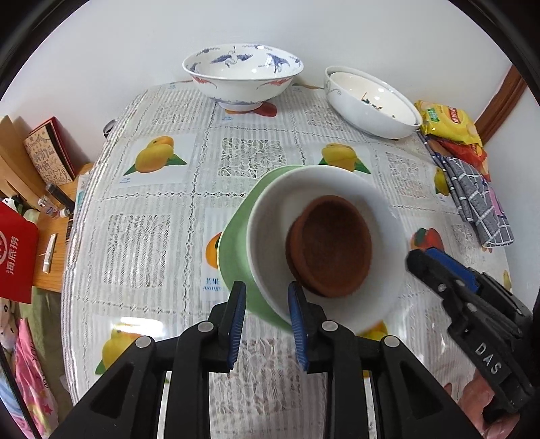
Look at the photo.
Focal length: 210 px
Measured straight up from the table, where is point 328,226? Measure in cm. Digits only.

6.2

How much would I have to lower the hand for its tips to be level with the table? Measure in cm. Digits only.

5.4

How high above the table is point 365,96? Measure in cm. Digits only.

2.3

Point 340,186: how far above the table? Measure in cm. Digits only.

6.9

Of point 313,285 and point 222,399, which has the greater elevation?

point 313,285

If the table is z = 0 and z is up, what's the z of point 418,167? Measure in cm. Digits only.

0.0

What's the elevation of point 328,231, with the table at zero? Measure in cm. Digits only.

6.1

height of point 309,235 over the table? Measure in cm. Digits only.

6.5

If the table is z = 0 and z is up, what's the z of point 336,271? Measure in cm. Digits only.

5.4

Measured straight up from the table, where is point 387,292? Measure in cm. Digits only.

5.9

